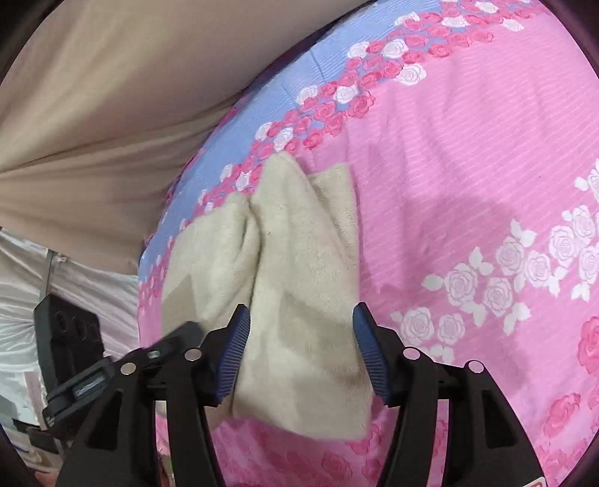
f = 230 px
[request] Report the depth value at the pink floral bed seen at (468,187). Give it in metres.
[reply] 0.136
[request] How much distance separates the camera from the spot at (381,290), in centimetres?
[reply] 17.7
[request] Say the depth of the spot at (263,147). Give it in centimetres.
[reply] 33.1
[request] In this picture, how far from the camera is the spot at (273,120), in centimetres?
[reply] 32.1
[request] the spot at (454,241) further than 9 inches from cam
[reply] Nope
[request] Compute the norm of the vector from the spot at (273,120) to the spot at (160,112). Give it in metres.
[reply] 0.293
